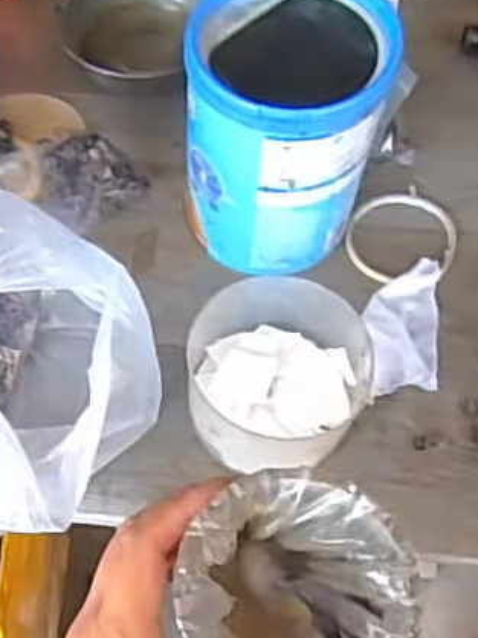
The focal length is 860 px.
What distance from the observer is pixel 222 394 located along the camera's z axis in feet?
1.912

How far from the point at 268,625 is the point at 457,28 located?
0.617 m

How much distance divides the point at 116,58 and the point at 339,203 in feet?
0.866

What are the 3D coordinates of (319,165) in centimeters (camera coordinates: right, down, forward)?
(4.9, -9.5, 56.1)

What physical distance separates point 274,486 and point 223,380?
0.282 m

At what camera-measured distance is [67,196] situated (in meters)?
0.668

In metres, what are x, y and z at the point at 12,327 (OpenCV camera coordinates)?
(-0.161, 0.006, 0.598)

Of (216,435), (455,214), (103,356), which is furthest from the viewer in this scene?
(455,214)

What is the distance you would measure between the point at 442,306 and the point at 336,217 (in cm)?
10.3

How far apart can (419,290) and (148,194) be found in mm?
221

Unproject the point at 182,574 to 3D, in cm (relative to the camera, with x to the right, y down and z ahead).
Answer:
(-1.9, 8.8, 29.1)

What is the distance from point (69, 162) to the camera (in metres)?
0.668

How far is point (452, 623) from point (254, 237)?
761 millimetres

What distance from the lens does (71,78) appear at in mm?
751

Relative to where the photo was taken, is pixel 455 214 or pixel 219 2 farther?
pixel 455 214

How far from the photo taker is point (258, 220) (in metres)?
0.598

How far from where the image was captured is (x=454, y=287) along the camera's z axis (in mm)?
663

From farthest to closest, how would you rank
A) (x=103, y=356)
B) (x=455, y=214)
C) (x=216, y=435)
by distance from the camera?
(x=455, y=214)
(x=216, y=435)
(x=103, y=356)

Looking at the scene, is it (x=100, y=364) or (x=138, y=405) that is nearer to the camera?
(x=100, y=364)

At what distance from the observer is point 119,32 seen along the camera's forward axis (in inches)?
29.77

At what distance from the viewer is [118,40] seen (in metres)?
0.755

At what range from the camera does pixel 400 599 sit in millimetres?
292
